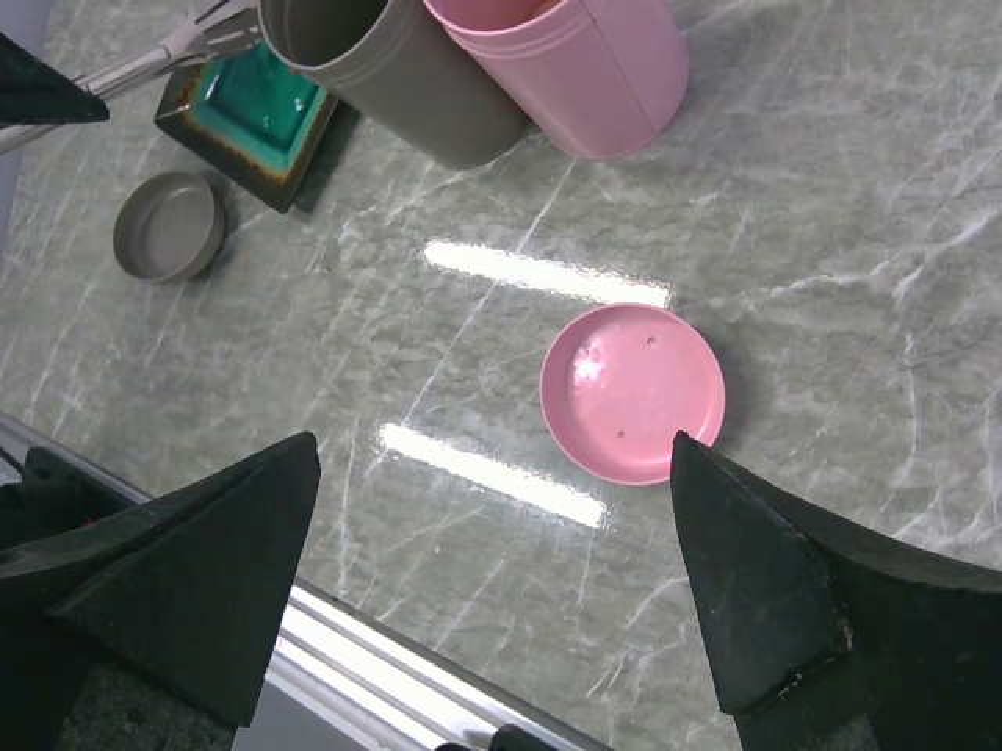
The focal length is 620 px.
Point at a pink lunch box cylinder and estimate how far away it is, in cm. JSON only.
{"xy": [597, 69], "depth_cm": 31.2}
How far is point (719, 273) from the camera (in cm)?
38.0
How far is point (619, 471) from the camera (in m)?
0.389
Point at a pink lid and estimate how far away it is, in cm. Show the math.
Location: (631, 376)
Endpoints: (563, 450), (698, 333)
Span in pixels = sqrt((698 - 563)^2 + (450 - 333)^2) = 179 px
Actual span: about 11.0 cm
Depth = focal length * actual span / span in pixels = 620 * 11.0 / 179 = 38.1 cm
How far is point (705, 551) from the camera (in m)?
0.120
